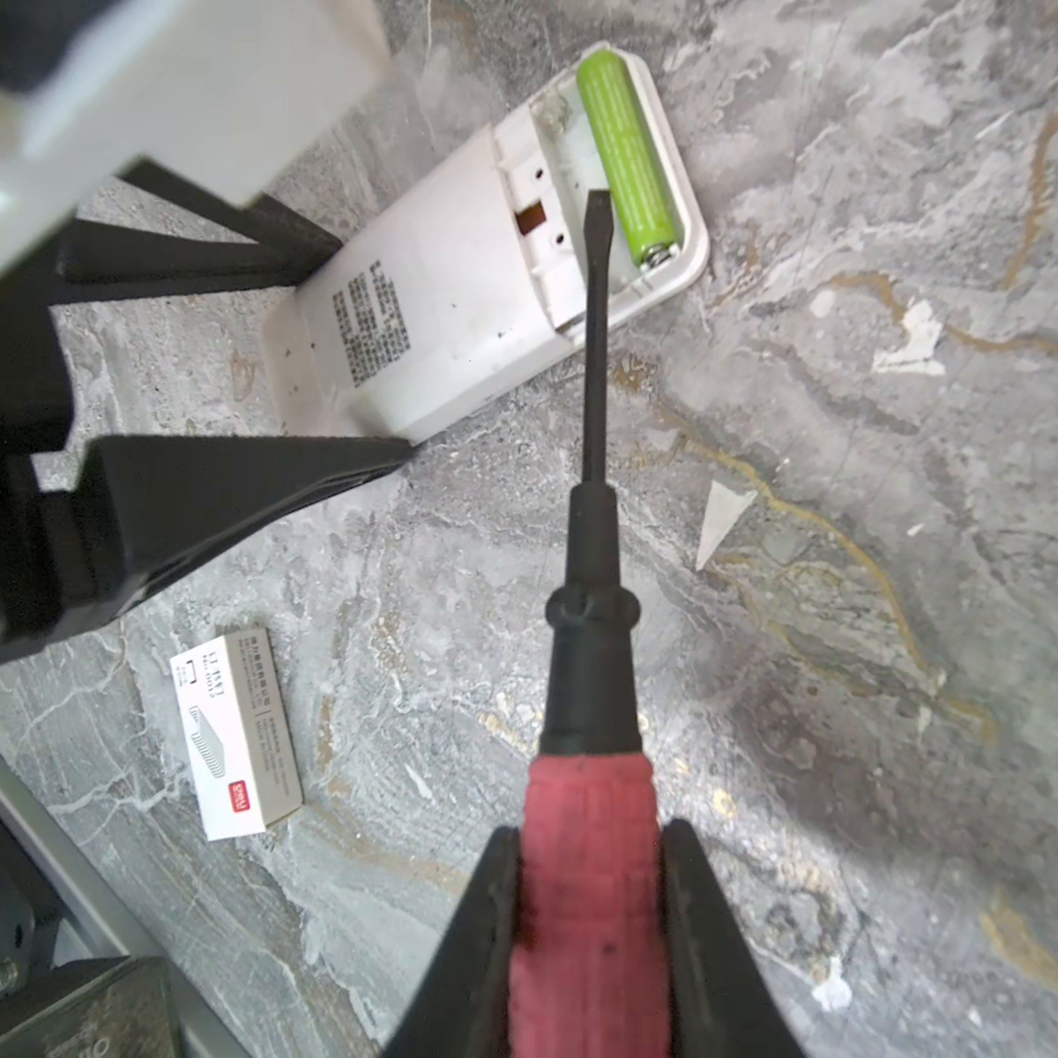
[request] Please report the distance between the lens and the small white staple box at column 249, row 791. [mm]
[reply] Approx. 179 mm.
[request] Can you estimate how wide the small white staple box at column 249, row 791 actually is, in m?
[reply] Approx. 0.031 m.
